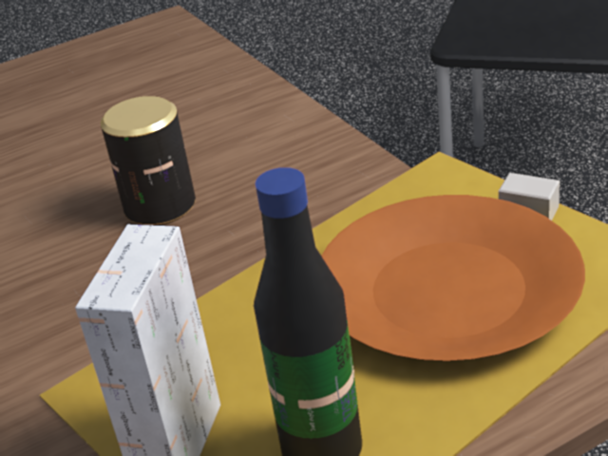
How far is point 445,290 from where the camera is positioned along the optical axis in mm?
869

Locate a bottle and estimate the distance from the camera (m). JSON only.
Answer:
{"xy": [303, 328], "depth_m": 0.643}

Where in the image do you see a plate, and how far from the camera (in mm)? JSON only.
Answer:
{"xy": [454, 276], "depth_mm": 882}

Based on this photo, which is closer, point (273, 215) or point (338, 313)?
point (273, 215)

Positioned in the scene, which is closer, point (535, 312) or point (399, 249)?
point (535, 312)

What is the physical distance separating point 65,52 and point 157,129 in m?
0.494

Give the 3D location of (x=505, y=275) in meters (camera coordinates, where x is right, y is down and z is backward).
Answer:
(0.173, 0.040, -0.876)

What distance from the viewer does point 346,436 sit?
71.0 cm

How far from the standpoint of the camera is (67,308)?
36.30 inches

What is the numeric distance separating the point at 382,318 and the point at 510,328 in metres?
0.105

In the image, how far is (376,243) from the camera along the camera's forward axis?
92.2 cm

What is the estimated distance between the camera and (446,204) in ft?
3.096

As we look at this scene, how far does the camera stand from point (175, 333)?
27.42 inches

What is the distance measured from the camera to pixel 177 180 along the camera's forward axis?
99.4cm

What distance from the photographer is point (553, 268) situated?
0.860 m

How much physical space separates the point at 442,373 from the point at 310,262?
0.209 m

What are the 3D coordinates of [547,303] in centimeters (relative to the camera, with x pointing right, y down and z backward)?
(19.7, 6.1, -82.5)

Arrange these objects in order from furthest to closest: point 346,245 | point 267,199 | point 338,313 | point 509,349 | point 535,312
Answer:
point 346,245
point 535,312
point 509,349
point 338,313
point 267,199

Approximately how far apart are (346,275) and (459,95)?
2178mm
